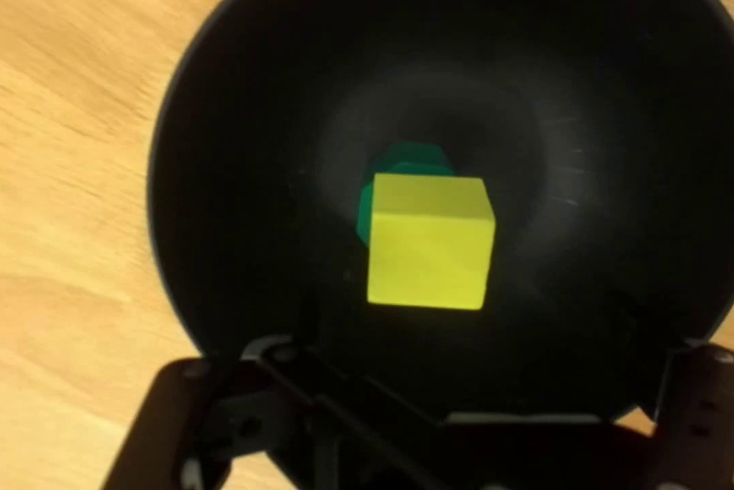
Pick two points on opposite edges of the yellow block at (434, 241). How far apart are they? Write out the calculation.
Actual size ≈ 3.2 cm
Opposite edges: (370, 237), (492, 245)
Apparent size = √((492 - 370)² + (245 - 237)²) = 122 px
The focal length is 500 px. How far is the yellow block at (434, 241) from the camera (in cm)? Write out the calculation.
Distance = focal length · actual size / apparent size = 500 · 3.2 / 122 = 13.1 cm
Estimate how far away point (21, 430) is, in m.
0.271
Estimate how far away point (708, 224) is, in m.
0.148
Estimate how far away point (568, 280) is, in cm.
19.8
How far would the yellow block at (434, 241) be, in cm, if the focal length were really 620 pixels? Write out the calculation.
Distance = focal length · actual size / apparent size = 620 · 3.2 / 122 = 16.3 cm
